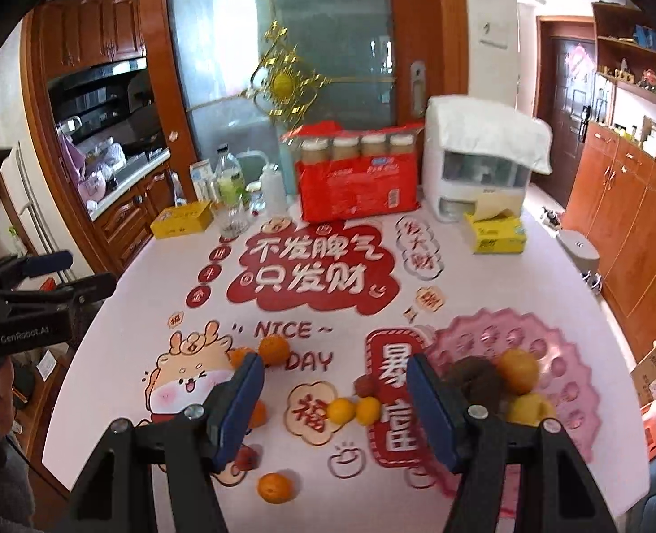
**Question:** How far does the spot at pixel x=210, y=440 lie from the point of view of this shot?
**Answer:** I'd estimate 6.2 cm.

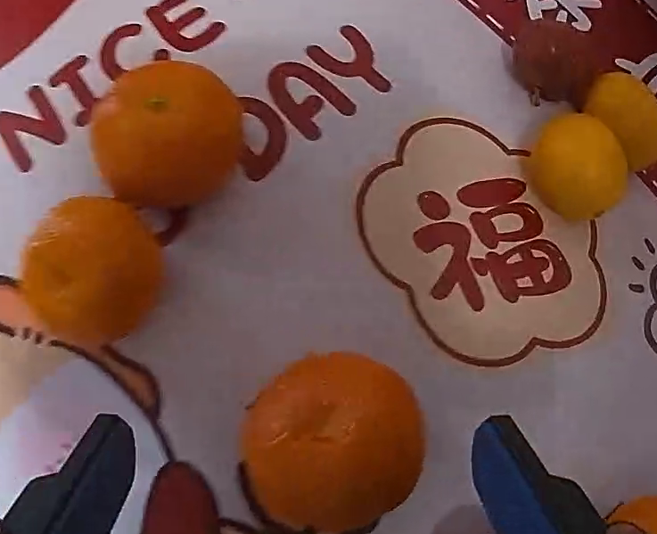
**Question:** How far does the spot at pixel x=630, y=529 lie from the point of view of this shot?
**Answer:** I'd estimate 7.4 cm.

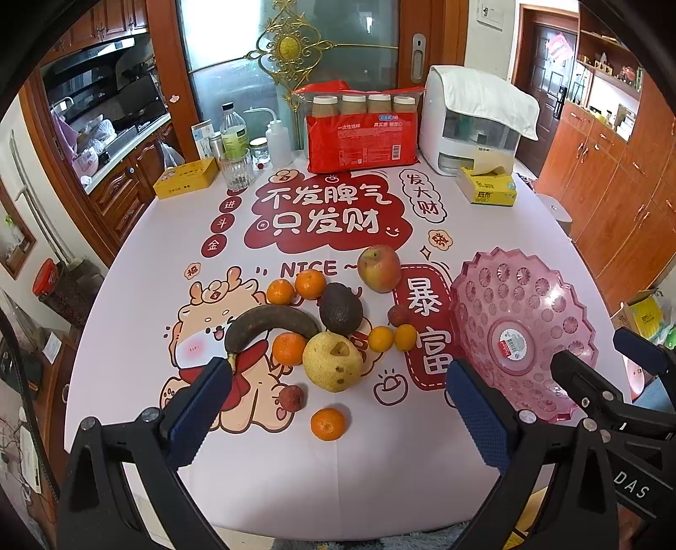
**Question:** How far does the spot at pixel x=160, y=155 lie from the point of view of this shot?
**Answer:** I'd estimate 140.6 cm.

